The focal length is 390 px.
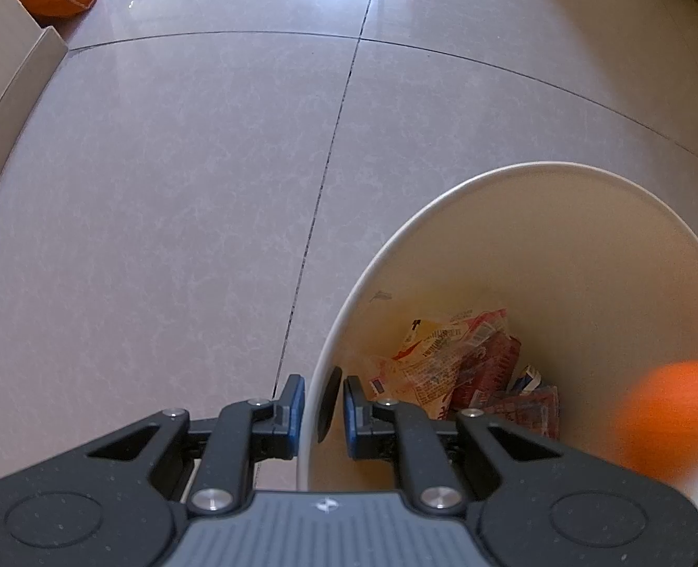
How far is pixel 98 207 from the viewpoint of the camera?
0.404 meters

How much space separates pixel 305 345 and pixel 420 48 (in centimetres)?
41.4

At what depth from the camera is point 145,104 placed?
43.6 cm

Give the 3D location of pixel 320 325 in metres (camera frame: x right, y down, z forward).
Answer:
(-0.028, 0.040, 0.377)

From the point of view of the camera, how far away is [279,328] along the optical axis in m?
0.375

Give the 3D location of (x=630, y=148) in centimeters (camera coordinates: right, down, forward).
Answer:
(41.4, -19.8, 43.3)

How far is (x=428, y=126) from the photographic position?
16.79 inches

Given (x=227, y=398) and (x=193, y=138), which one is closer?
(x=227, y=398)

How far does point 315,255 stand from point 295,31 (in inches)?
13.27

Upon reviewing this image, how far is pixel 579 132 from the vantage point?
433 millimetres

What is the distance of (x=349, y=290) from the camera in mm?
383

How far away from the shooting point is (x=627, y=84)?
1.517 ft

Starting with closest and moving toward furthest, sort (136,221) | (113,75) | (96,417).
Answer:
(96,417), (136,221), (113,75)

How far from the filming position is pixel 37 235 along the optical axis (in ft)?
1.300

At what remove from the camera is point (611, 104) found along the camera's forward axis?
45.0cm

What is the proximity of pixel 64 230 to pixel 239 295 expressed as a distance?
0.264 m

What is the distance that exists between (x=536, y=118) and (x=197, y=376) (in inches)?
20.04

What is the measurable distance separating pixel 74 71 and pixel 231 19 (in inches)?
11.26

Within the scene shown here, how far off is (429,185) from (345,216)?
9.9cm

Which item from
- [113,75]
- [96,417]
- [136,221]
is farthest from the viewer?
[113,75]

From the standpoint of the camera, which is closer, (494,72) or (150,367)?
(150,367)

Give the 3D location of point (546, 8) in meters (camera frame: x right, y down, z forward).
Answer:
(0.358, -0.486, 0.495)

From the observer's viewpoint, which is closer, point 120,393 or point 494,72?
point 120,393
